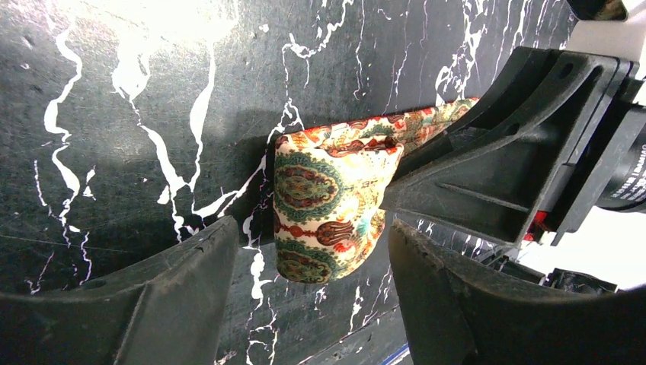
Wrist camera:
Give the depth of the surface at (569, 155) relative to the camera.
15.9 cm
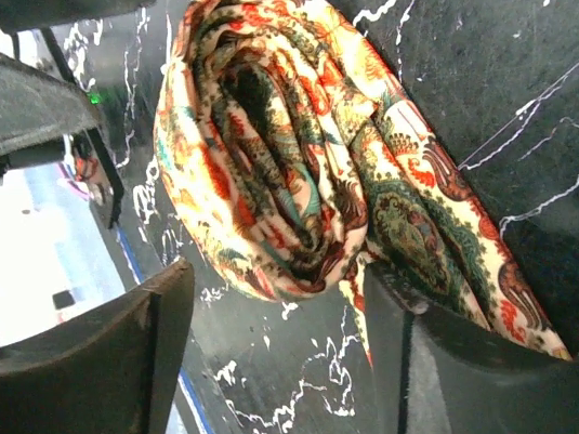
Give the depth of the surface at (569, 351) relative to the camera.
10.9 cm
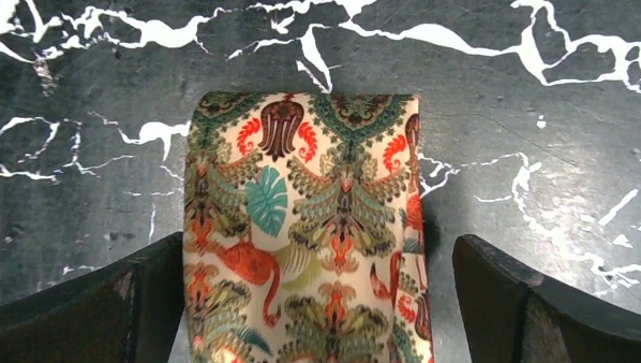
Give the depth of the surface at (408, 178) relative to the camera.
11.7 cm
